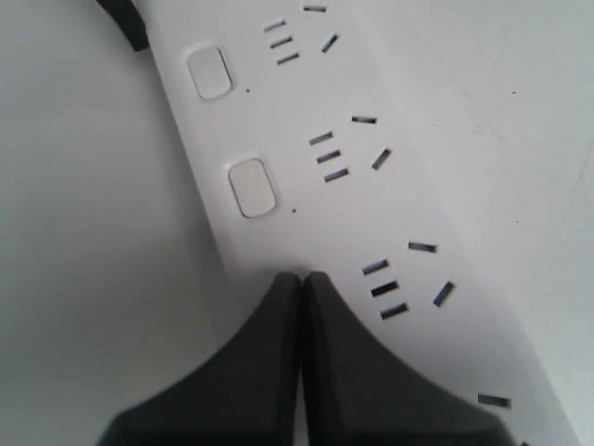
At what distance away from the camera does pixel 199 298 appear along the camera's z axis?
0.137 metres

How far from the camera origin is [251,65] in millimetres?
141

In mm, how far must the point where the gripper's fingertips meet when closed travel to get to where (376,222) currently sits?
36

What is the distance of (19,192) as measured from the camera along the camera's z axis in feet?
0.487

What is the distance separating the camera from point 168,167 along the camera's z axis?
0.474ft

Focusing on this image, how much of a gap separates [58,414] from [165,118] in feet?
0.310

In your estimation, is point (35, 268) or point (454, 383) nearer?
point (454, 383)

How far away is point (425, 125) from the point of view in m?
0.142

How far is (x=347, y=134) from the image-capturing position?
0.133m

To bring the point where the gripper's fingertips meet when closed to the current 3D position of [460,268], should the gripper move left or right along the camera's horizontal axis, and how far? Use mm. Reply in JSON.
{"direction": "right", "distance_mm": 42}

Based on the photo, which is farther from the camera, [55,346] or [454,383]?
[55,346]

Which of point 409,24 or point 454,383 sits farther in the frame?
point 409,24

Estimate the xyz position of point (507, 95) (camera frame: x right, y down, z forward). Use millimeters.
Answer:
(64, -33, 139)

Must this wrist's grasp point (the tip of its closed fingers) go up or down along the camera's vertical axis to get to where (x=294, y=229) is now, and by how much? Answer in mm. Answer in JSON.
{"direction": "up", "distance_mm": 27}

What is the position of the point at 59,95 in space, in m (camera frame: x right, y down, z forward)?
(-0.078, -0.036, 0.153)

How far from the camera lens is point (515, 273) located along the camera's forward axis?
132 millimetres

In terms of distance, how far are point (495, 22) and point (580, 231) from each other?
68 millimetres

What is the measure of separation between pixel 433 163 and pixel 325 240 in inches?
1.68

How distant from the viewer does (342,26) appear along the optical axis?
0.461ft

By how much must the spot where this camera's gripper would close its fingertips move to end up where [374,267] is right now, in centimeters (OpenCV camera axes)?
(2.0, -1.7, 0.4)

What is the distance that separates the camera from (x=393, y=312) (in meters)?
0.121

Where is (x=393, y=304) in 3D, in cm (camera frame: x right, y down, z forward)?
(2.6, 2.6, 12.2)

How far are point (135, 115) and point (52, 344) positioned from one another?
0.075m

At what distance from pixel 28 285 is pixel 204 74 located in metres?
0.085

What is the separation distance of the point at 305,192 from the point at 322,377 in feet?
0.218
